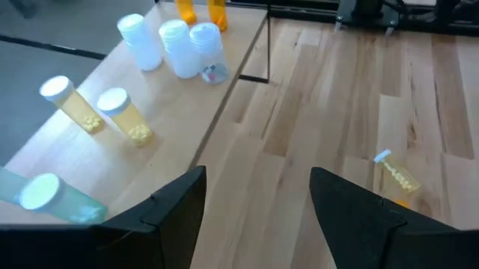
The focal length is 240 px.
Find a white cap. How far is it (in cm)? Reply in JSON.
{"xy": [114, 101], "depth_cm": 20.5}
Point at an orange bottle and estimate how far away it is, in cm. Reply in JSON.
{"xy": [218, 18], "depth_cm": 33.6}
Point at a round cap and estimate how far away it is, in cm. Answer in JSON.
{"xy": [39, 193], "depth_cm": 16.2}
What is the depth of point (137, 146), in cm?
25.3
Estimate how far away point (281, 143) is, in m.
0.407
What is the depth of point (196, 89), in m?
0.290
